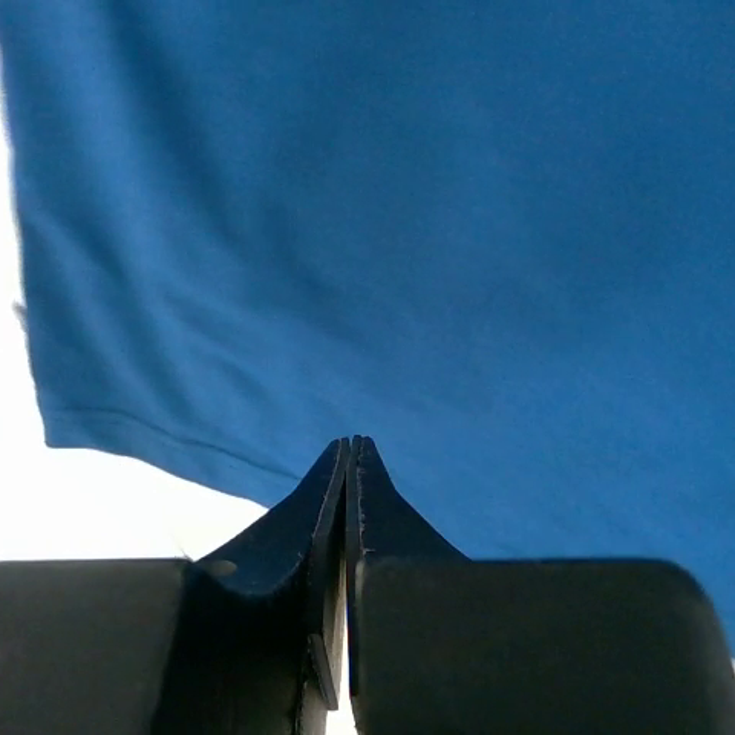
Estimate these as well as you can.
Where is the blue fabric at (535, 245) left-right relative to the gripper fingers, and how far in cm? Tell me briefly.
Should be 4.8 centimetres right.
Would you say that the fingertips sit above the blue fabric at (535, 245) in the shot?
No.
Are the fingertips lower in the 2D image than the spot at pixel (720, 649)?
No.
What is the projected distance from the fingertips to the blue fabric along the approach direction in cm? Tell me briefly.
Still 4.7 centimetres.
